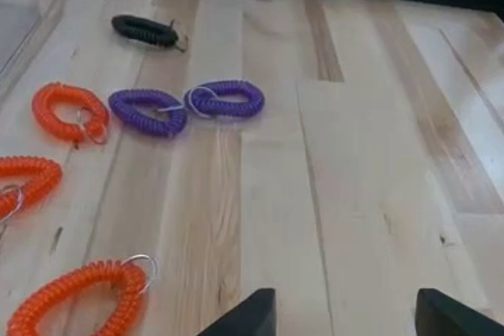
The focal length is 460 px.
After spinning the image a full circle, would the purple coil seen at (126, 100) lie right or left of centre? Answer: Left.
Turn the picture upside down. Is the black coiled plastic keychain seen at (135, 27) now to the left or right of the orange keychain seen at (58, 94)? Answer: Left.
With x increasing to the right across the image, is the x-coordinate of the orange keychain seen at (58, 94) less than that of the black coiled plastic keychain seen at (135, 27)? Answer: Yes.
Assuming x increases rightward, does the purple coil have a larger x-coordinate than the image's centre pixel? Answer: No.
